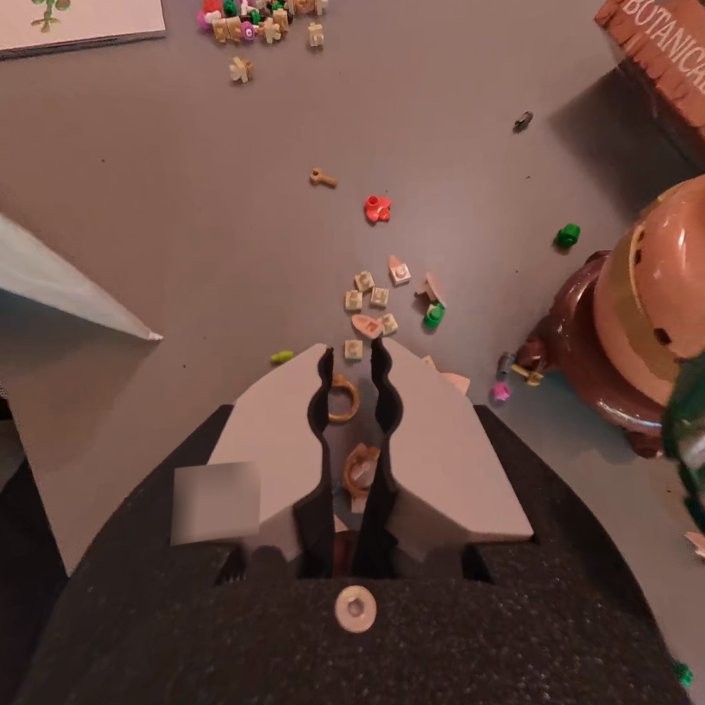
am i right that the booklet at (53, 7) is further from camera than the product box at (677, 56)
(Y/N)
Y

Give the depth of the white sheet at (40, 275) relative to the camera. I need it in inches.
approximately 4.4 in

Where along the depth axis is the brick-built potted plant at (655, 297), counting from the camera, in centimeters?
approximately 9.7 cm

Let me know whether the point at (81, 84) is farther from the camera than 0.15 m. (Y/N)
Y

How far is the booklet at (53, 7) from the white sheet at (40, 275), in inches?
approximately 8.9 in

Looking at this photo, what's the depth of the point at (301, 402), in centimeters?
approximately 9.4 cm

